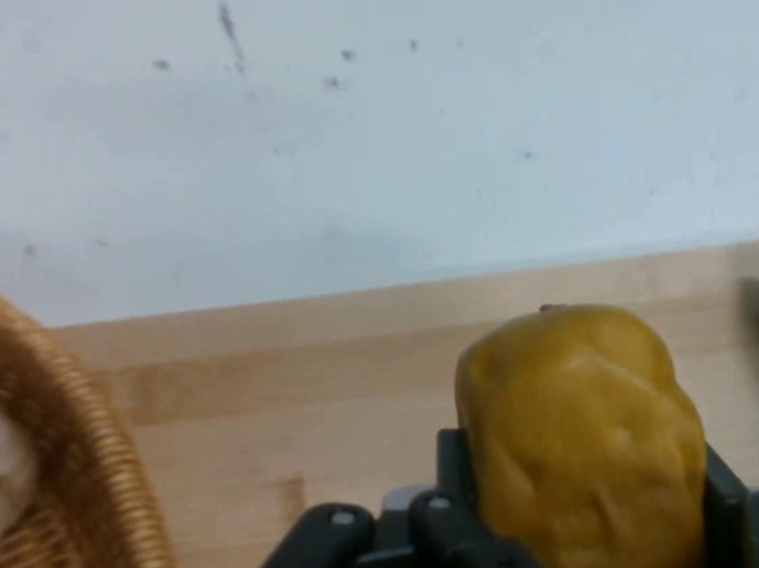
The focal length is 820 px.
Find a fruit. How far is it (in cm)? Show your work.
Position in the image: (585, 440)
Edges: (473, 463), (706, 445)
Span in the image = sqrt((706 - 473)**2 + (463 - 445)**2) = 234 px
Actual span ~ 4.2 cm
Distance = focal length * actual span / span in the image = 820 * 4.2 / 234 = 14.7 cm
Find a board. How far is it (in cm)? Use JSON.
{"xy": [311, 392], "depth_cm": 30.9}
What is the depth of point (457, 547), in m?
0.12
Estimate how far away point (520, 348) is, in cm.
15.4
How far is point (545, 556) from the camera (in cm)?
13.7
